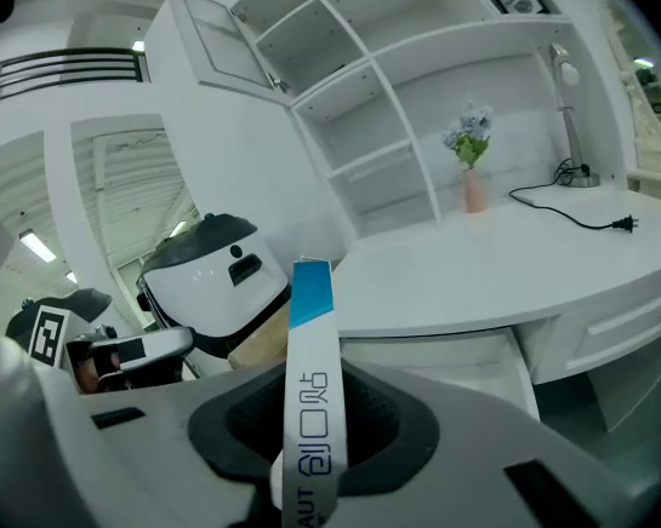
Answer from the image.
Operator: Next: depth of pixel 203,213 minus depth of pixel 474,322.
A) 26.7 cm B) 198.6 cm C) 52.1 cm D) 101.8 cm
Robot: D
Operator: Which one is farther, camera-wise: pixel 348,319 or pixel 432,114?
A) pixel 348,319 B) pixel 432,114
Robot: B
Operator: Let me know the depth of pixel 452,279.
A) 13.8 cm B) 25.4 cm
Robot: B
